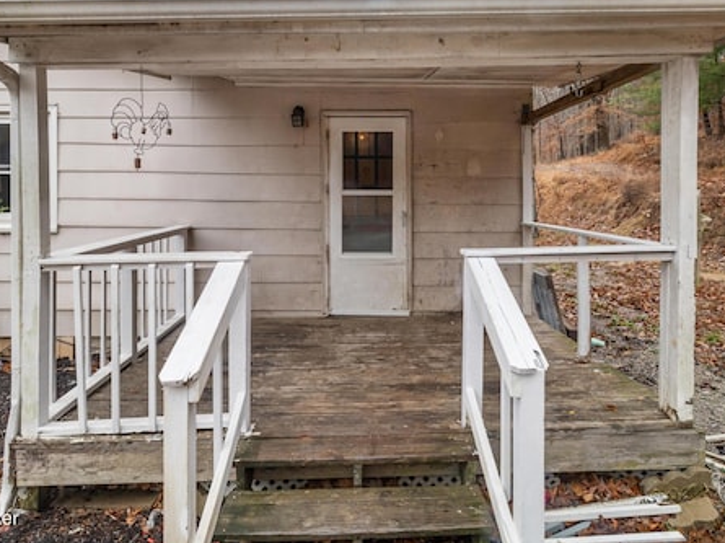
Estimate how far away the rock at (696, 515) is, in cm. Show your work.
Edges: (671, 523), (716, 507)
Physical size ~ 23.6 cm
Apparent size = sqrt((716 - 671)**2 + (523 - 507)**2) = 48 px
Focal length ~ 500 px
Distance from the camera = focal length * physical size / apparent size = 500 * 23.6 / 48 = 245.8 cm
